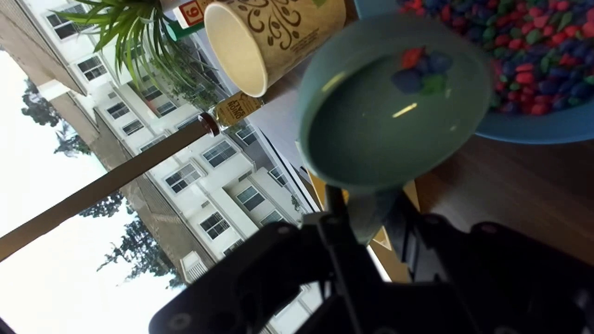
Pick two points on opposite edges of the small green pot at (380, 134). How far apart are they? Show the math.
Actual span: about 6.4 cm
Opposite edges: (336, 186), (439, 23)
Span in the image = sqrt((439 - 336)^2 + (186 - 23)^2) = 193 px
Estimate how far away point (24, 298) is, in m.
3.181
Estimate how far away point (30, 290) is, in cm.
322.4
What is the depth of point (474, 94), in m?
0.107
